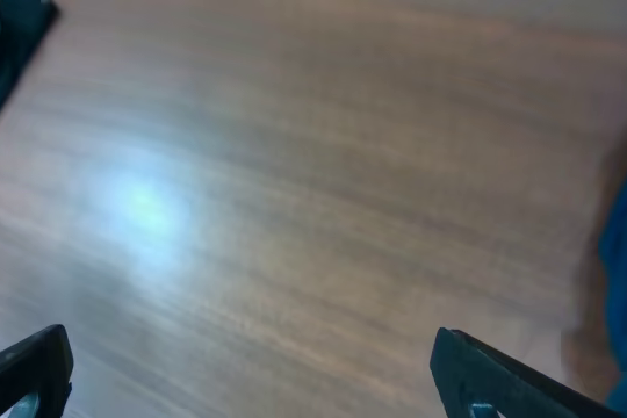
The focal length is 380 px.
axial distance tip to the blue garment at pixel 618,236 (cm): 18.7
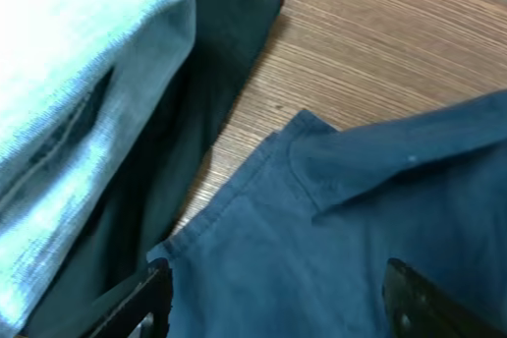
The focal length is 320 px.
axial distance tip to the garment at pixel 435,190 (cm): 11.5
